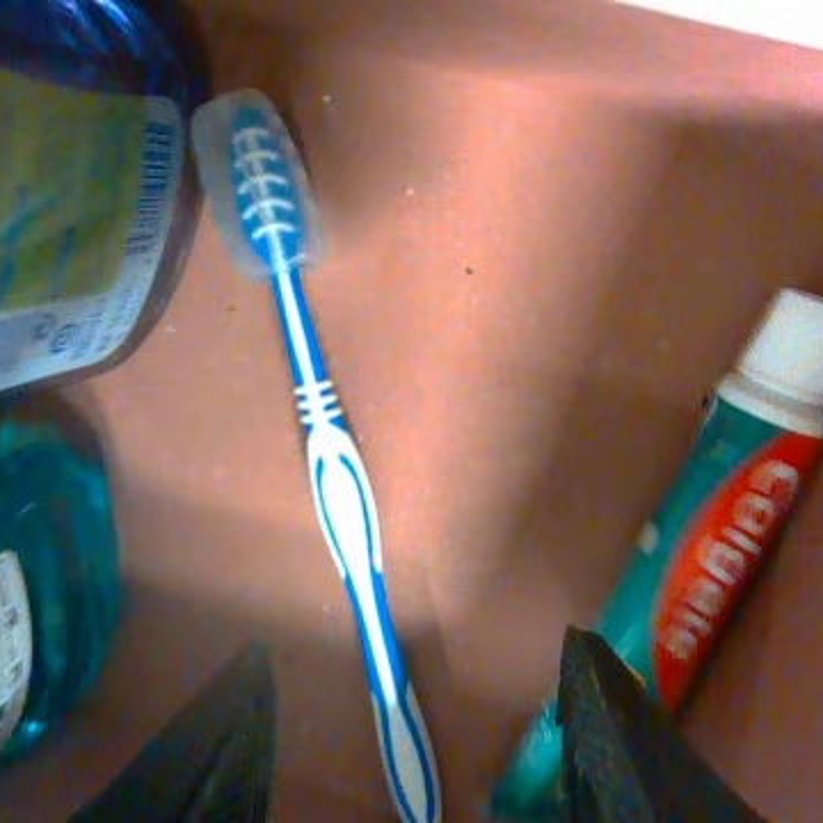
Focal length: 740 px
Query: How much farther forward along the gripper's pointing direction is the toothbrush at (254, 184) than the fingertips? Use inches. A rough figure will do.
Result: roughly 3 in
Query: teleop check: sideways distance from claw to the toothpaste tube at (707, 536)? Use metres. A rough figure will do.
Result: right 0.06 m
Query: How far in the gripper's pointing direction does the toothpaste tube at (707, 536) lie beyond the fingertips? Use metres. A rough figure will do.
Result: roughly 0.05 m
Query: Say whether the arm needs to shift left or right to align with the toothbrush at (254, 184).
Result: left
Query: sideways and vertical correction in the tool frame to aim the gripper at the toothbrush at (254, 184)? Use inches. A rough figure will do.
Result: left 1 in, up 2 in
